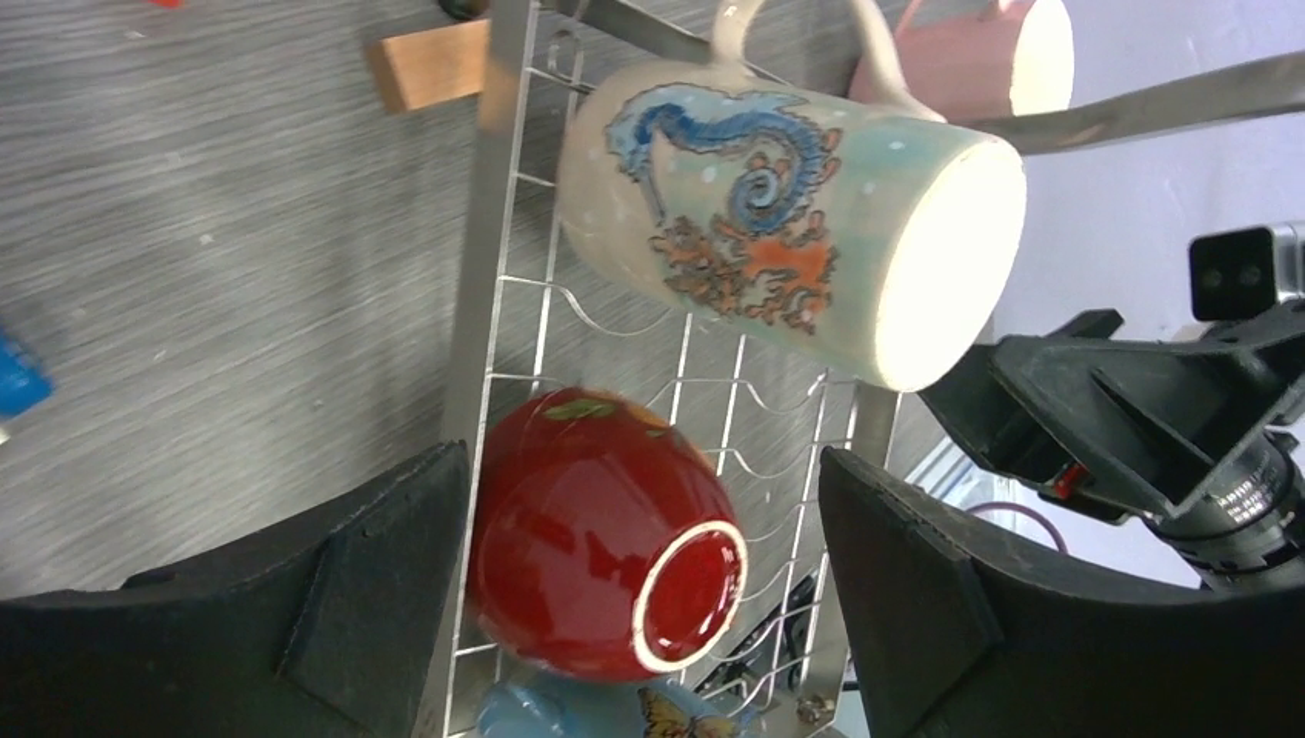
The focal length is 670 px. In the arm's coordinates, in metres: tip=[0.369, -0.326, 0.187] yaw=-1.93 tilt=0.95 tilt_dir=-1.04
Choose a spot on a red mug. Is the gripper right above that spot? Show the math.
Red mug: pixel (610, 549)
Going straight down, the gripper lands at: (376, 360)
Offset right in the picture ≈ 0.031 m
Offset up in the picture ≈ -0.052 m
Picture right, in the arm's axes = (cos(yaw), sin(yaw)) = (cos(-1.93), sin(-1.93)) = (-0.352, -0.936)
Picture up, in the arm's axes = (-sin(yaw), cos(yaw)) = (0.936, -0.352)
Move = offset right * picture right + offset up * picture up = 0.031 * (-0.352, -0.936) + (-0.052) * (0.936, -0.352) = (-0.060, -0.011) m
Target = tip + move = (0.369, -0.326) + (-0.060, -0.011) = (0.309, -0.337) m
Length of the move = sqrt((-0.060)^2 + (-0.011)^2) = 0.061 m
Lined up (within 0.02 m)? 0.061 >= 0.02, so no
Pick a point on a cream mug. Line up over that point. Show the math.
Cream mug: pixel (808, 214)
Going straight down, the gripper lands at: (376, 360)
Offset right in the picture ≈ 0.059 m
Offset up in the picture ≈ 0.054 m
Picture right, in the arm's axes = (cos(yaw), sin(yaw)) = (cos(-1.93), sin(-1.93)) = (-0.352, -0.936)
Picture up, in the arm's axes = (-sin(yaw), cos(yaw)) = (0.936, -0.352)
Move = offset right * picture right + offset up * picture up = 0.059 * (-0.352, -0.936) + 0.054 * (0.936, -0.352) = (0.030, -0.074) m
Target = tip + move = (0.369, -0.326) + (0.030, -0.074) = (0.399, -0.400) m
Length of the move = sqrt(0.030^2 + (-0.074)^2) = 0.080 m
Lined up before the move (within 0.02 m)? 0.080 >= 0.02, so no
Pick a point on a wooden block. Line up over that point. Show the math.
Wooden block: pixel (428, 65)
Going straight down, the gripper lands at: (376, 360)
Offset right in the picture ≈ 0.015 m
Offset up in the picture ≈ 0.110 m
Picture right, in the arm's axes = (cos(yaw), sin(yaw)) = (cos(-1.93), sin(-1.93)) = (-0.352, -0.936)
Picture up, in the arm's axes = (-sin(yaw), cos(yaw)) = (0.936, -0.352)
Move = offset right * picture right + offset up * picture up = 0.015 * (-0.352, -0.936) + 0.110 * (0.936, -0.352) = (0.098, -0.053) m
Target = tip + move = (0.369, -0.326) + (0.098, -0.053) = (0.467, -0.379) m
Length of the move = sqrt(0.098^2 + (-0.053)^2) = 0.111 m
Lined up before the move (within 0.02 m)? 0.111 >= 0.02, so no
